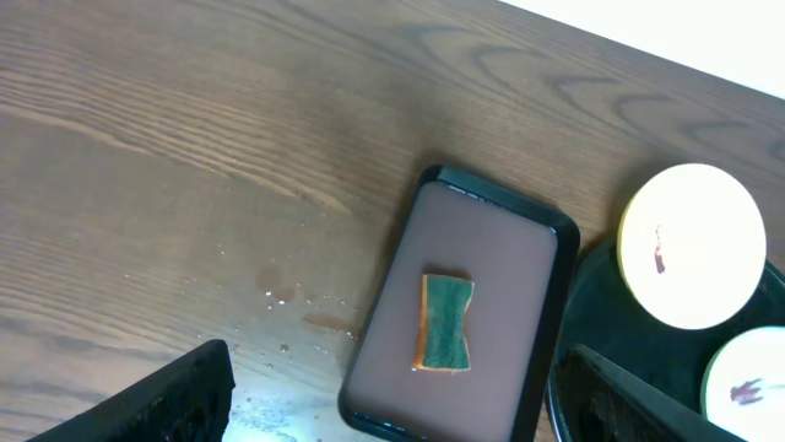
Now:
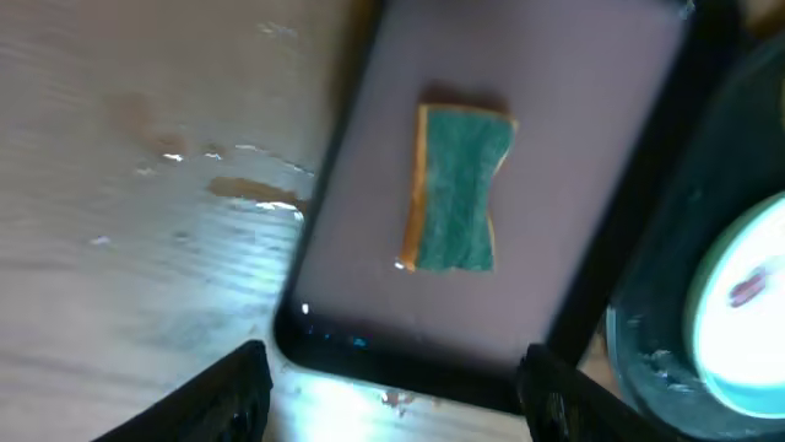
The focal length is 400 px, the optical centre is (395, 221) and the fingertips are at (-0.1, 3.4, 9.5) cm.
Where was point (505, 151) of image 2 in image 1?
[469, 298]
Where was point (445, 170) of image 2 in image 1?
[437, 307]
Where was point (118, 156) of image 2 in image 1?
[258, 300]
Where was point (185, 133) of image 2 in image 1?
[297, 288]
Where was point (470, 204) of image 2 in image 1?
[452, 327]
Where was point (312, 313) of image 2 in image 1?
[360, 402]
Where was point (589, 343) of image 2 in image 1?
[537, 419]
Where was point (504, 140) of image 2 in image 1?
[468, 292]
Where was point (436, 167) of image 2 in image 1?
[432, 306]
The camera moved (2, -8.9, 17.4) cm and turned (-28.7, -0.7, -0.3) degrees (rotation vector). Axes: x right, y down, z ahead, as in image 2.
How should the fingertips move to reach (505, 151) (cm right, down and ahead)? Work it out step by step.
Same point in image 1: (469, 298)
Lens distortion: small
With the camera's turn undone = (469, 298) rotated by (28.7, 0.7, 0.3) degrees = (477, 93)
Parallax in y = 93 - 151 = -58 px
Pixels from centre = 93 - 221 = -128 px
Depth = (focal length * move down - pixels from centre * move ahead) / parallax = (400 * (-8.9) - (-128) * 17.4) / (-58) = (-3560 - (-2227.2)) / (-58) = -1332.8 / (-58) = 23.0 cm
Right of the camera = (x - centre x) * depth / focal length = (505 - 395) * 23.0 / 400 = 6.3 cm
Down from the camera = (y - centre y) * depth / focal length = (151 - 221) * 23.0 / 400 = -4.0 cm
From the fingertips = (right, down, depth) - fingertips = (6.3, -4.0, 23.0) - (-0.1, 3.4, 9.5) = (6.4, -7.4, 13.5) cm
If I closed now, would that point be between the fingertips? no
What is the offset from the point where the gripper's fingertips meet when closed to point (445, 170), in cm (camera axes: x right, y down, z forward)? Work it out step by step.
Same point in image 1: (437, 307)
Lens distortion: small
With the camera's turn undone = (437, 307) rotated by (28.7, 0.7, 0.3) degrees = (443, 102)
Parallax in y = 102 - 170 = -68 px
Pixels from centre = 102 - 221 = -119 px
Depth = (focal length * move down - pixels from centre * move ahead) / parallax = (400 * (-8.9) - (-119) * 17.4) / (-68) = (-3560 - (-2070.6)) / (-68) = -1489.4 / (-68) = 21.9 cm
Right of the camera = (x - centre x) * depth / focal length = (445 - 395) * 21.9 / 400 = 2.7 cm
Down from the camera = (y - centre y) * depth / focal length = (170 - 221) * 21.9 / 400 = -2.8 cm
From the fingertips = (right, down, depth) - fingertips = (2.7, -2.8, 21.9) - (-0.1, 3.4, 9.5) = (2.8, -6.2, 12.4) cm
If I closed now, would that point be between the fingertips? no
